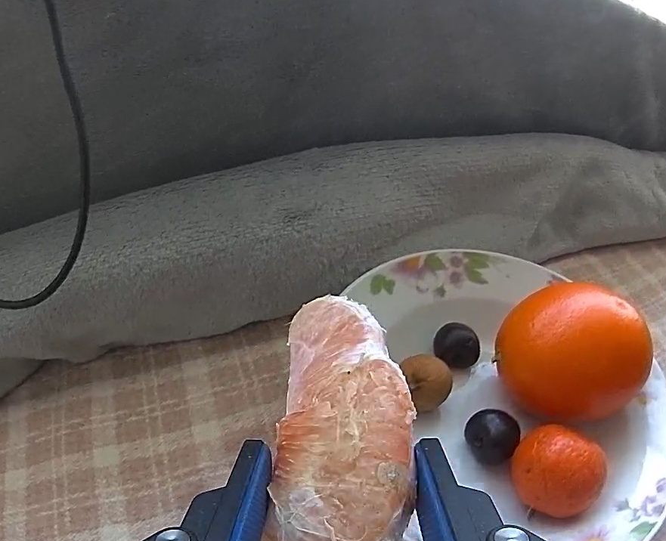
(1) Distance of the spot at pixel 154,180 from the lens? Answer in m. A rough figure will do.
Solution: ~0.22 meters
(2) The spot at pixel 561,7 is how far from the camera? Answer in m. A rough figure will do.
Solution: ~0.24 meters
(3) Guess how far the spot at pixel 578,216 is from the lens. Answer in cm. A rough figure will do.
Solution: ~31 centimeters
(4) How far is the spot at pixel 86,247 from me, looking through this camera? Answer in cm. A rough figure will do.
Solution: ~18 centimeters
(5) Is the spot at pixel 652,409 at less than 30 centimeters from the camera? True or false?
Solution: true
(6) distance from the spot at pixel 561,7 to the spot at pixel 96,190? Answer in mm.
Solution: ~297 millimeters
